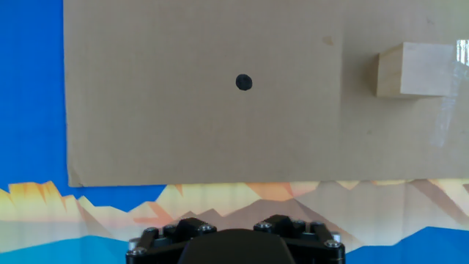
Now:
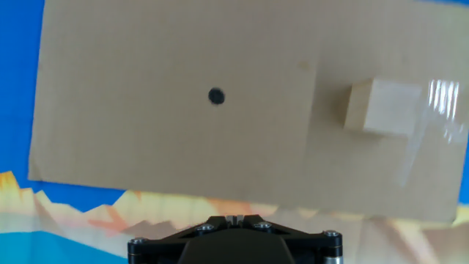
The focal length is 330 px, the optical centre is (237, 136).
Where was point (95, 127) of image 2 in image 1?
[128, 127]
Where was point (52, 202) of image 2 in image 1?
[95, 205]
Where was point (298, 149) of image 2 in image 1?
[332, 124]
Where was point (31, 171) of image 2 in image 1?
[70, 178]
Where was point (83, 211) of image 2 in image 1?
[127, 211]
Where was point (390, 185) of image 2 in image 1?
[428, 148]
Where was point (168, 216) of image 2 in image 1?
[211, 205]
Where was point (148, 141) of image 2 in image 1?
[182, 134]
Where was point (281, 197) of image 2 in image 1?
[319, 173]
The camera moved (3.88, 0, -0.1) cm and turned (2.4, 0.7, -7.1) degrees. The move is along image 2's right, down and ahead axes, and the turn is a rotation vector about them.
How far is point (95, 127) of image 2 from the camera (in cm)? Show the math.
Match in image 1: (128, 127)
Lens distortion: small
Corrected for the turn = (128, 127) rotated by (-2.4, -0.7, 7.1) degrees = (125, 127)
Disparity in x = 125 − 95 = 30 px
Pixels from centre = 125 − 237 = -112 px
Depth = (focal length × move right − pixels from centre × move ahead) ÷ disparity = (330 × 3.88 − (-112) × (-0.1)) ÷ 30 = (1280.4 − 11.2) ÷ 30 = 1269.2 ÷ 30 = 42.3 cm
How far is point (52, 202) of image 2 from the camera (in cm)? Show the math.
Match in image 1: (95, 205)
Lens distortion: small
Corrected for the turn = (95, 205) rotated by (-2.4, -0.7, 7.1) degrees = (81, 201)
Disparity in x = 81 − 52 = 29 px
Pixels from centre = 81 − 237 = -156 px
Depth = (focal length × move right − pixels from centre × move ahead) ÷ disparity = (330 × 3.88 − (-156) × (-0.1)) ÷ 29 = (1280.4 − 15.6) ÷ 29 = 1264.8 ÷ 29 = 43.6 cm
